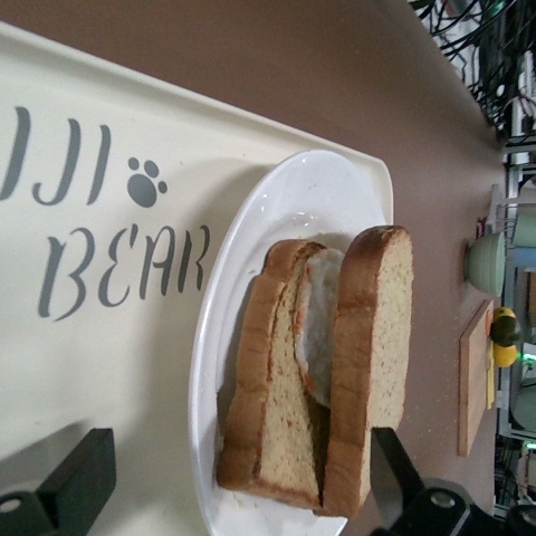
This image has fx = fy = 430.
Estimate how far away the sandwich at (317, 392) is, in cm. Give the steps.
True size: about 13.4 cm
Edge pixels: (298, 506), (341, 252)
Apparent size = sqrt((341 - 298)^2 + (506 - 252)^2) = 258 px
Distance = focal length * true size / apparent size = 430 * 13.4 / 258 = 22.3 cm
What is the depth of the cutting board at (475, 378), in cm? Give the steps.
True size: about 26.0 cm
Edge pixels: (475, 437), (477, 312)
Apparent size = sqrt((477 - 475)^2 + (437 - 312)^2) = 125 px
Distance = focal length * true size / apparent size = 430 * 26.0 / 125 = 89.4 cm
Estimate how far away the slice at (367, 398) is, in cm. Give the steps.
True size: about 14.5 cm
Edge pixels: (361, 506), (378, 227)
Apparent size = sqrt((378 - 361)^2 + (506 - 227)^2) = 280 px
Distance = focal length * true size / apparent size = 430 * 14.5 / 280 = 22.3 cm
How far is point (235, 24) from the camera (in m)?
0.221
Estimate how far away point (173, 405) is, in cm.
19.4
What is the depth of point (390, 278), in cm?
22.6
